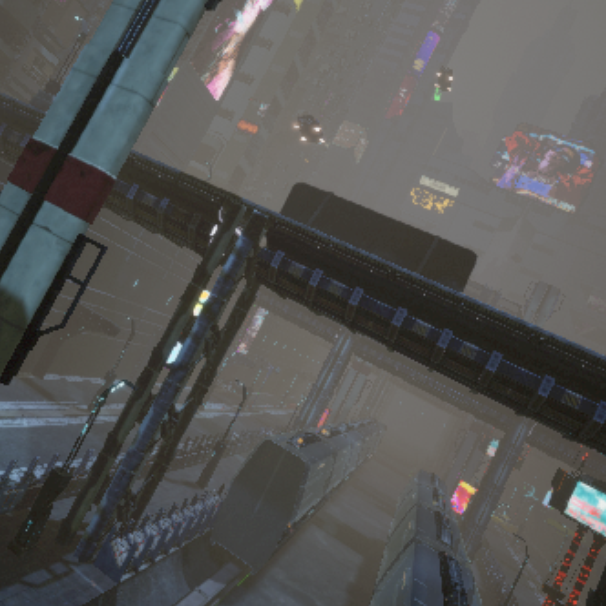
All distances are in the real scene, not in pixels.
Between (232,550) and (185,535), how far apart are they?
2.82 m

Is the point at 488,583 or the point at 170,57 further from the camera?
the point at 488,583

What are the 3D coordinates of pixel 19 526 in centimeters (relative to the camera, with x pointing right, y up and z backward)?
(-880, -680, -1764)

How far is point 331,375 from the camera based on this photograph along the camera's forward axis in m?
47.3

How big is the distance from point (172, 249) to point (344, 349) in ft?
51.6

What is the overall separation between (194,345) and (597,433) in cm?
1112

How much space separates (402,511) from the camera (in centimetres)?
3830

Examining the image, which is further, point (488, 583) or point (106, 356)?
point (488, 583)

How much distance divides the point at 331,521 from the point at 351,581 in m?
9.72

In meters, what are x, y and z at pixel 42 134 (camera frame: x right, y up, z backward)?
(-5.70, 3.69, -11.81)

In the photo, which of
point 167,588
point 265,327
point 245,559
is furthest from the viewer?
point 265,327

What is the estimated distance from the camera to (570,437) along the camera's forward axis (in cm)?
1741

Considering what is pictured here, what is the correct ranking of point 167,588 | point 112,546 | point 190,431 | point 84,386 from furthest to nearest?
point 190,431, point 84,386, point 167,588, point 112,546

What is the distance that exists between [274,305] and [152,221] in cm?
2982

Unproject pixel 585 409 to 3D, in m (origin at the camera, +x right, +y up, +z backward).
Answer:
(6.93, -2.57, -16.09)

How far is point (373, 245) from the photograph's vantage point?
76.9ft

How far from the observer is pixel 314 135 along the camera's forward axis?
48.3 m

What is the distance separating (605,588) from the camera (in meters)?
17.7

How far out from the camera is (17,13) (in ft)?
104

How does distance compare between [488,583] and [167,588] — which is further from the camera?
[488,583]

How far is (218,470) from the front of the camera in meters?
35.5

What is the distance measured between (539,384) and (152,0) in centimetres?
1344

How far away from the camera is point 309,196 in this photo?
24.2m
